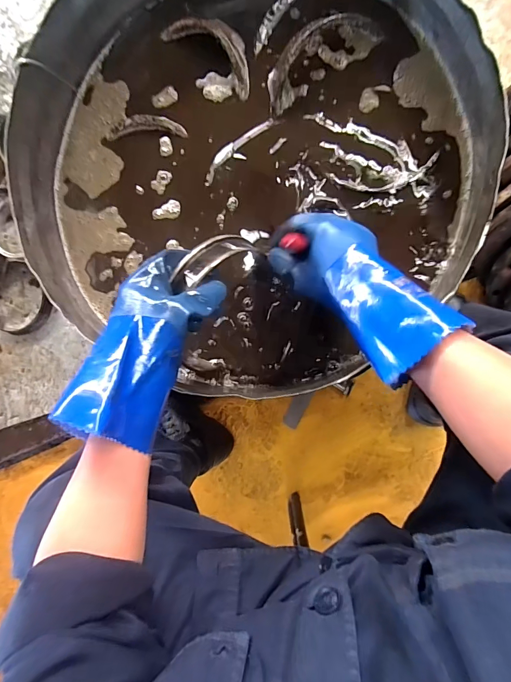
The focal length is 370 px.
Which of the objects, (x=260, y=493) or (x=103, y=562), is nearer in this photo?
(x=103, y=562)

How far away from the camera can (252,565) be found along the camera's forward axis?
41.7 cm

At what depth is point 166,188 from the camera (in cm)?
52.4

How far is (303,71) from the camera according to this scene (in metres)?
0.495

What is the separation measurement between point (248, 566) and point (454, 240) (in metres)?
0.458

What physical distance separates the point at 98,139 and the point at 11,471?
781 mm

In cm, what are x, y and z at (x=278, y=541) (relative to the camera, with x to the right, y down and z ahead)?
(4.9, 43.1, 80.2)

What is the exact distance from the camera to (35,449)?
0.861 metres

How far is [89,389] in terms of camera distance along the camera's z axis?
305mm

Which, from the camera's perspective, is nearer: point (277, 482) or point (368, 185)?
point (368, 185)

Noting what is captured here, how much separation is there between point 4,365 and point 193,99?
0.743 m

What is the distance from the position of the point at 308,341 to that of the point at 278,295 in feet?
0.235

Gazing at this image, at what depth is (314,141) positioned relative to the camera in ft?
1.608

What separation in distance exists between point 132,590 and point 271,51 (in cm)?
63.9

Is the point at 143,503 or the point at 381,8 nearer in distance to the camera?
the point at 143,503

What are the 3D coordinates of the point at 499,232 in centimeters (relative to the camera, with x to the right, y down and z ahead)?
(42.7, -18.9, 64.9)

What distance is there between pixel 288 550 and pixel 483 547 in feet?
0.816

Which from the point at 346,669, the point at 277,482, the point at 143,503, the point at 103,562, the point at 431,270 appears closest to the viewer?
the point at 346,669

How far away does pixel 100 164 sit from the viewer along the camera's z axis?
0.537 meters

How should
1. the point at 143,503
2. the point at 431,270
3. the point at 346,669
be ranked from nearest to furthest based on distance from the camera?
the point at 346,669, the point at 143,503, the point at 431,270

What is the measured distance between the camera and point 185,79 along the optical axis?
0.525 metres

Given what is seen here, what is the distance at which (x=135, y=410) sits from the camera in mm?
334

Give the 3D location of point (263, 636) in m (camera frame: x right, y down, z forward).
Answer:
(0.006, 0.226, 0.285)
